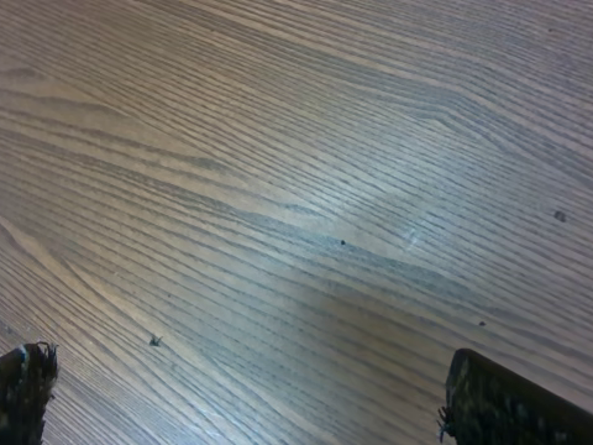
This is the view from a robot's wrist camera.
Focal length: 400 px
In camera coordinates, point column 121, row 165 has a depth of 0.287 m.
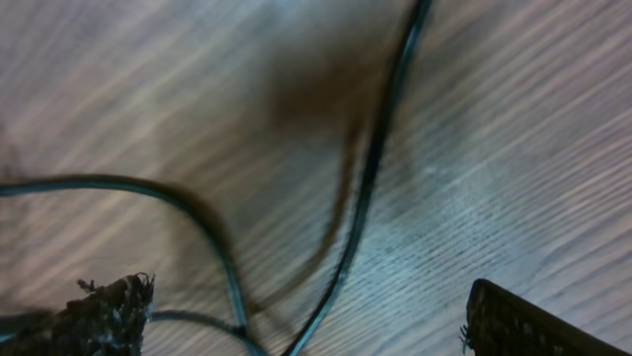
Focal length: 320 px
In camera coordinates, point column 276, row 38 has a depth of 0.100 m.
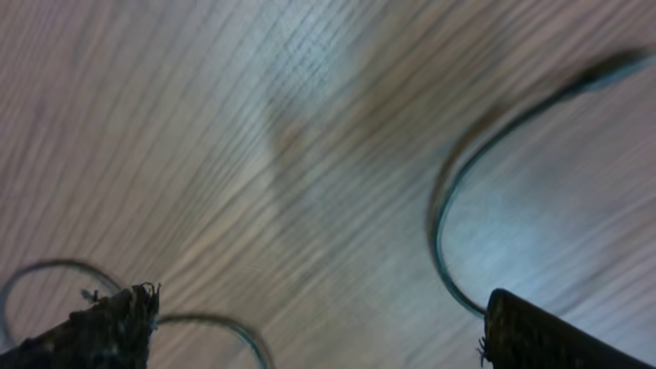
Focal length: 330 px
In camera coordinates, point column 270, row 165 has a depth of 0.197 m.
